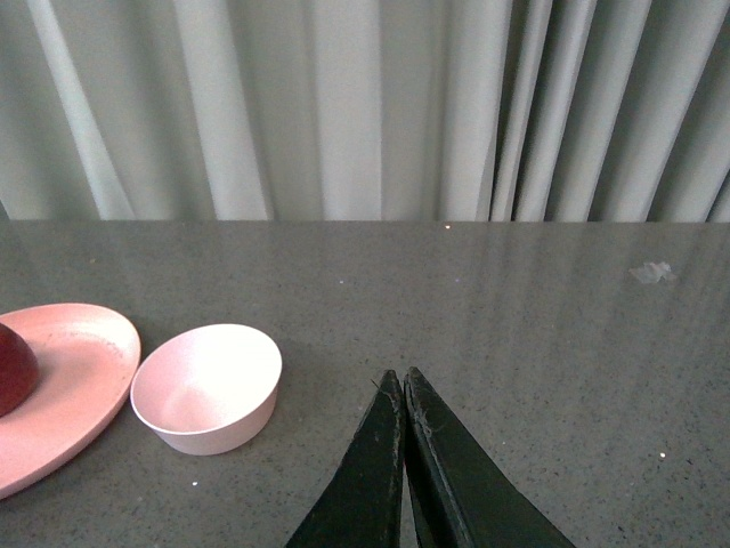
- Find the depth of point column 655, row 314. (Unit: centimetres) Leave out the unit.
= 51.0
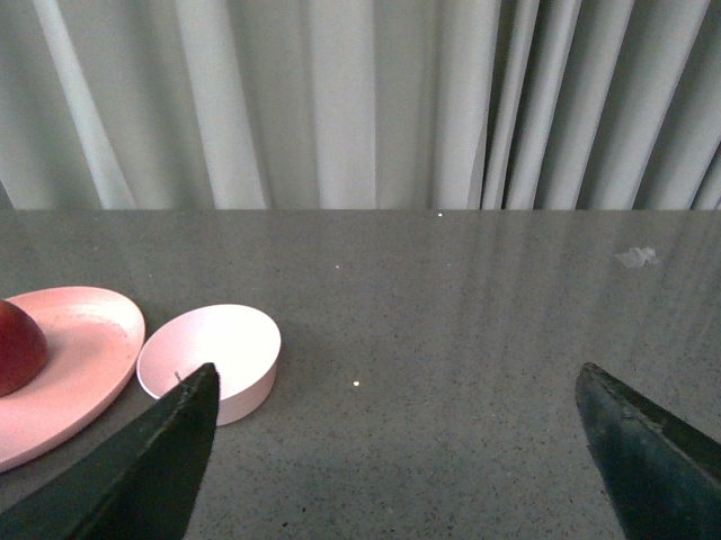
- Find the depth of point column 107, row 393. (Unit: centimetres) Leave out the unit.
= 37.4
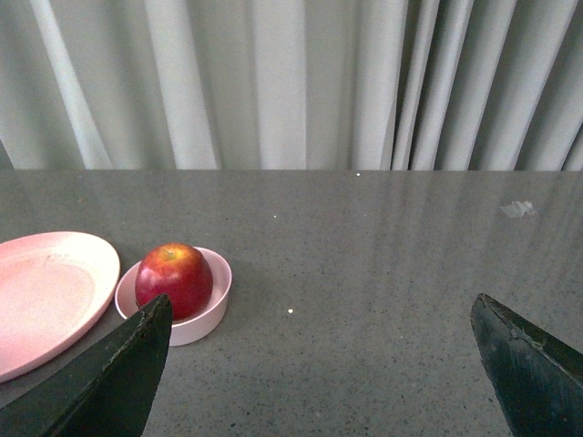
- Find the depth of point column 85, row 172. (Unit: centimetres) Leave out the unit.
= 72.9
